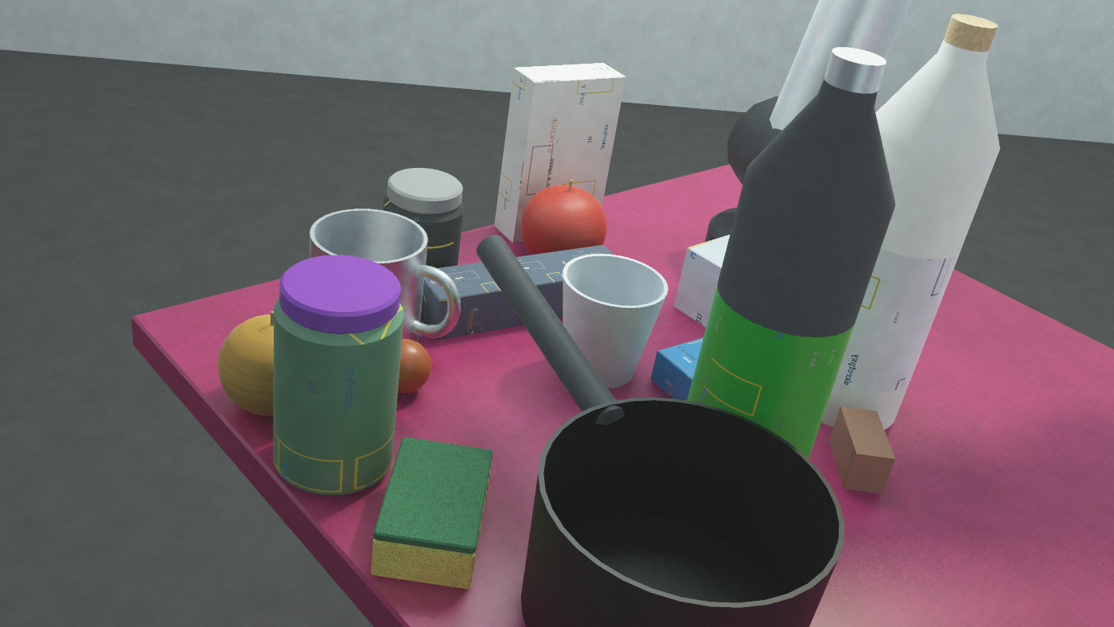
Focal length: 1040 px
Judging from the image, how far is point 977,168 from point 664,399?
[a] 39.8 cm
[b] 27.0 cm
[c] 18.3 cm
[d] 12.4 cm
b

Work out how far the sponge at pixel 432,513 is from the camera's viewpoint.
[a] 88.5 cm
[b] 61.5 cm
b

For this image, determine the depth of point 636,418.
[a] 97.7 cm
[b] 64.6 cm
b

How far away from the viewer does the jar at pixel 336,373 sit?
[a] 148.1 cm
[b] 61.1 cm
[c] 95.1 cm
b

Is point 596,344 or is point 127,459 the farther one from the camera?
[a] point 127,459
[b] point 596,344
a

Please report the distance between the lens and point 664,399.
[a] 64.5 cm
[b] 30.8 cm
a

